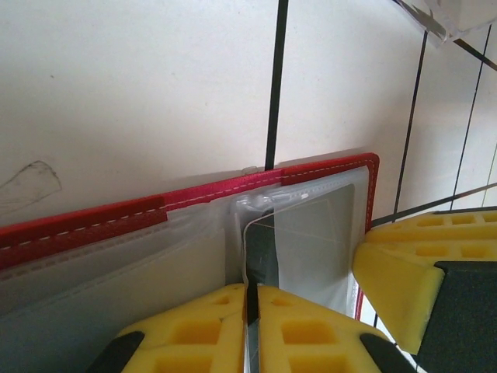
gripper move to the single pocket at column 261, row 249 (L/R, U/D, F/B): Right 0.3 cm, up 1.1 cm and forward 1.1 cm
